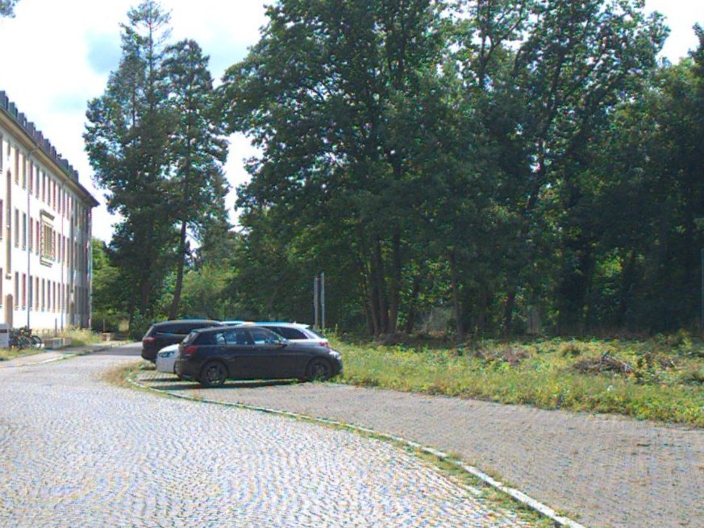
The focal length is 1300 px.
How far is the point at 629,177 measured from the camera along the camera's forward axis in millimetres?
79625

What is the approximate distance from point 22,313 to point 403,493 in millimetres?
68053

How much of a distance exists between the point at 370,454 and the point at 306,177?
61946 mm

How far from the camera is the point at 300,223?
3018 inches

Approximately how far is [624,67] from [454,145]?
46.2ft

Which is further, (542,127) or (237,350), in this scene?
(542,127)

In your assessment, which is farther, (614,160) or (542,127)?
(614,160)

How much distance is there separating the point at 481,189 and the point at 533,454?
2291 inches

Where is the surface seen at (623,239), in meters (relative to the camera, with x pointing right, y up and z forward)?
(16.15, 1.39, 79.85)

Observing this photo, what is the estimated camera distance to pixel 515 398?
25.8m

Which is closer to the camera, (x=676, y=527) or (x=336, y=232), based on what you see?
(x=676, y=527)

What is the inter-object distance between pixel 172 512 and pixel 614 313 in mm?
73210

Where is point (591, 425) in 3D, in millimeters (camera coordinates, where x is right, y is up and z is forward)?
(3630, -2344, 20198)

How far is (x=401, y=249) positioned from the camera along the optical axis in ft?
263

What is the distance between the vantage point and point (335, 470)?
13863mm

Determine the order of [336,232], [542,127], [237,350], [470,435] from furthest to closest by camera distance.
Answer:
1. [336,232]
2. [542,127]
3. [237,350]
4. [470,435]

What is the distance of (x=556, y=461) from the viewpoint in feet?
49.6

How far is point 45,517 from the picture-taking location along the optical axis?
1020 cm

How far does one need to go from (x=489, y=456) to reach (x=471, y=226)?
54008mm

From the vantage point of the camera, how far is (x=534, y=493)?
12.4 meters

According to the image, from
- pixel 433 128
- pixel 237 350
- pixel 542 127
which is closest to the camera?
pixel 237 350

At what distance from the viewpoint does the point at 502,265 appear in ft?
247

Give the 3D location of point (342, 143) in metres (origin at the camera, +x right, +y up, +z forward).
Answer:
(-0.59, 6.61, 75.14)
